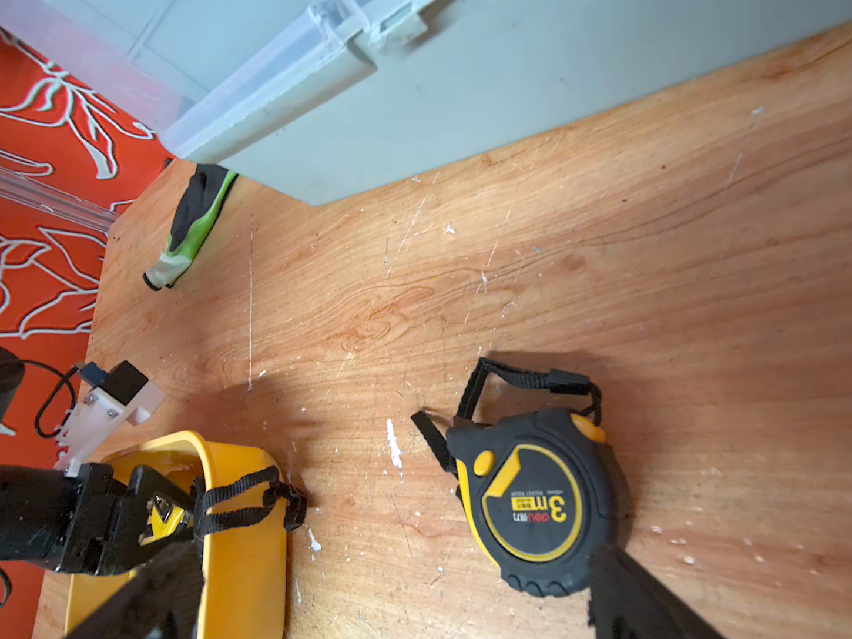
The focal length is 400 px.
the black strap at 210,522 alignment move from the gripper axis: Left by 10.9cm; down by 9.6cm.
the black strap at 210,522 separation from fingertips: 17.4cm.
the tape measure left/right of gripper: Right.
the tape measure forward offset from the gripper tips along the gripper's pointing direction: 4.5cm.
